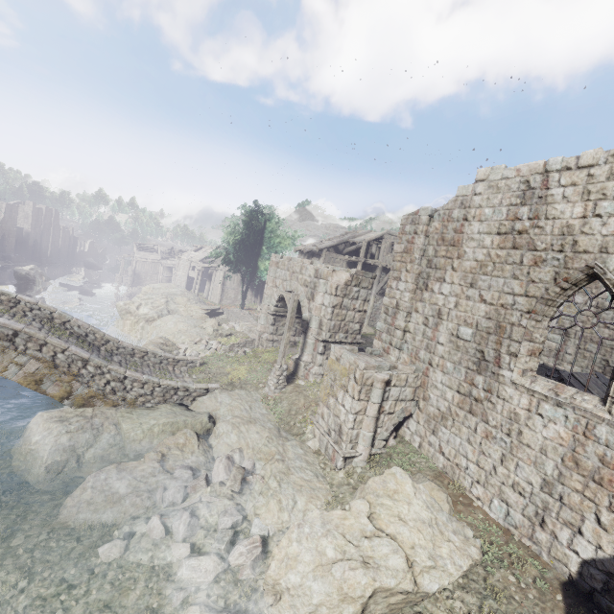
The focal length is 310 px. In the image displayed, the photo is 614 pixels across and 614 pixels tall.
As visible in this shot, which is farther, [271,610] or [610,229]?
[610,229]

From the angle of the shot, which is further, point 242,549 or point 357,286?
point 357,286

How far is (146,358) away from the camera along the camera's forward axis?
53.2ft

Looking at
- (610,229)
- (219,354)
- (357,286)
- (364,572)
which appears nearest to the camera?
(364,572)

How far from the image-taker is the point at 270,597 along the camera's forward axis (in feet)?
20.8

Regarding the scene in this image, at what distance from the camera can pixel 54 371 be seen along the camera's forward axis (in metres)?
11.1

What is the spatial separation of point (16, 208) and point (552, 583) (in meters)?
88.8

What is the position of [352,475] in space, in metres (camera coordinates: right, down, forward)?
(1.47, 5.44, 9.92)

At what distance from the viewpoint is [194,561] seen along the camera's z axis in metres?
7.07

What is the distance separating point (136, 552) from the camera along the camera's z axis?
24.7 feet

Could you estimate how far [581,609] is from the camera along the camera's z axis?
625cm

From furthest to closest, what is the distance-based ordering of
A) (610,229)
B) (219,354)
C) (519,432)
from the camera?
(219,354)
(519,432)
(610,229)

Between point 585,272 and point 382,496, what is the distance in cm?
711

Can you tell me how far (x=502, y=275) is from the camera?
8.97m

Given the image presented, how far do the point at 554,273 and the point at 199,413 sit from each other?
12643 mm

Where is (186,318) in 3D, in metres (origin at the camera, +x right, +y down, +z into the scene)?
(-10.67, 1.06, 27.22)

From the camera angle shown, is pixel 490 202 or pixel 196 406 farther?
pixel 196 406

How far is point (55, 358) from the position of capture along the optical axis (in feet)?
36.4

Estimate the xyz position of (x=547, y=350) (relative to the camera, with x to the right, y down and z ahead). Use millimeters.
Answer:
(12513, 2273, 15984)

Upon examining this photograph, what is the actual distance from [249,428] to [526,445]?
8870 mm

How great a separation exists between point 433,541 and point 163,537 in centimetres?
655

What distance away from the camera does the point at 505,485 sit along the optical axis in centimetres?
815

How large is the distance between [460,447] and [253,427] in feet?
23.7
